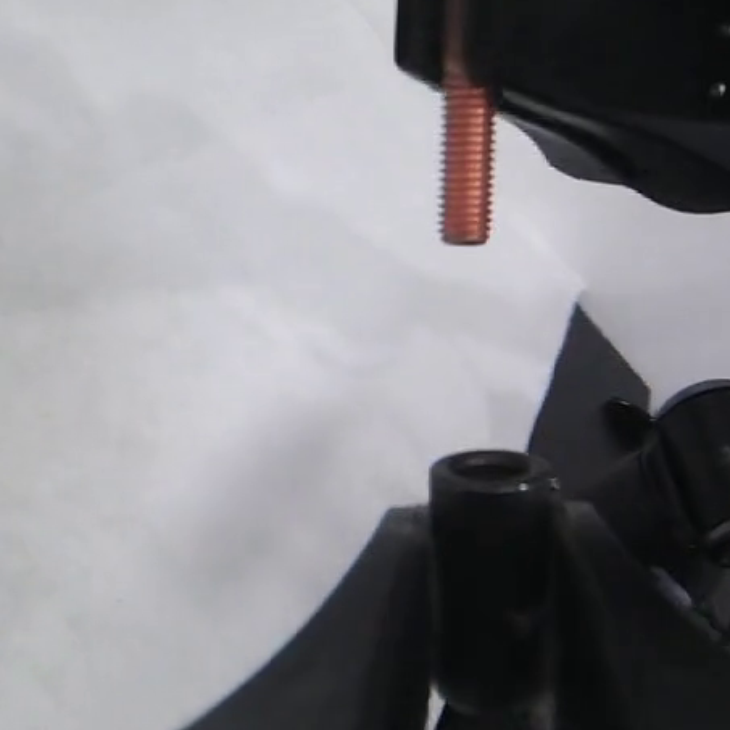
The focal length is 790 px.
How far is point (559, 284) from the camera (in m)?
0.76
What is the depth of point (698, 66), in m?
0.16
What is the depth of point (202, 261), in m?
0.42
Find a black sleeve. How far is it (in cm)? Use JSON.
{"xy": [492, 539], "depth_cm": 10.4}
